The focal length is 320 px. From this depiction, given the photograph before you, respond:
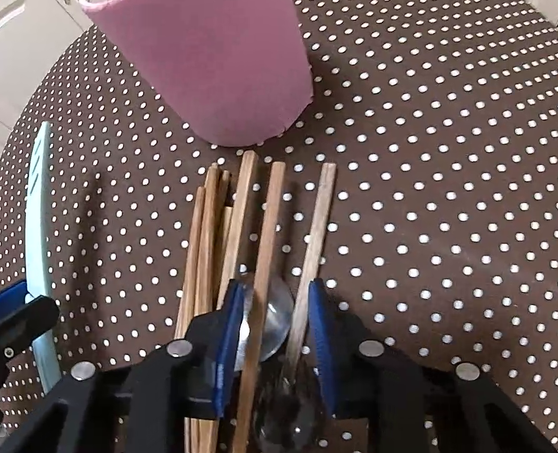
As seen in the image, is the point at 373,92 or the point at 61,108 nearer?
the point at 373,92

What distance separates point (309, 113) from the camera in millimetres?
191

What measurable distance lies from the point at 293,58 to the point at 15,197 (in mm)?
288

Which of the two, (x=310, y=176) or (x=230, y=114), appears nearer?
(x=230, y=114)

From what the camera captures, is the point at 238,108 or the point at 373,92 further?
the point at 373,92

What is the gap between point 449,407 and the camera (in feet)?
0.212

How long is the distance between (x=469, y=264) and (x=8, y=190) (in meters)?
0.397

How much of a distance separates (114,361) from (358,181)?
7.53 inches

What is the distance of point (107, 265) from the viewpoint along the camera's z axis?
0.196 metres

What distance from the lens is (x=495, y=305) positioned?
0.471 feet

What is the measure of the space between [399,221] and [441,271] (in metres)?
0.036

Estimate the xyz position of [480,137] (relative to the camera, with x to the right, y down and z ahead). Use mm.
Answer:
(125, -53, 166)

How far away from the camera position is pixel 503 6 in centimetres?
18.3

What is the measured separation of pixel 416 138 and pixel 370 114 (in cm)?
3.2

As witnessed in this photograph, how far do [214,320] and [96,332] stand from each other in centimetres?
14.0

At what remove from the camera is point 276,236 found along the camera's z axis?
17.7cm

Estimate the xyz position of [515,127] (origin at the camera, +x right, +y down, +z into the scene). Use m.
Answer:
(0.156, -0.062, 0.162)

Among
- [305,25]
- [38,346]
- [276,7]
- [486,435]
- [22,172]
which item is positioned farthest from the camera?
[22,172]

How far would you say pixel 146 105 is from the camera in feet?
0.727

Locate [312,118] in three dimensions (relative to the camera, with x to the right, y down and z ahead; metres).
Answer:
(0.021, -0.066, 0.190)

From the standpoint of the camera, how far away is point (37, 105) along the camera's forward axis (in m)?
0.266

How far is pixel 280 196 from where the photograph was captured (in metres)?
0.169

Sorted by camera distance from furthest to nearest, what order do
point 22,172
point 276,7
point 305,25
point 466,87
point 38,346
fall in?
point 22,172, point 305,25, point 466,87, point 38,346, point 276,7
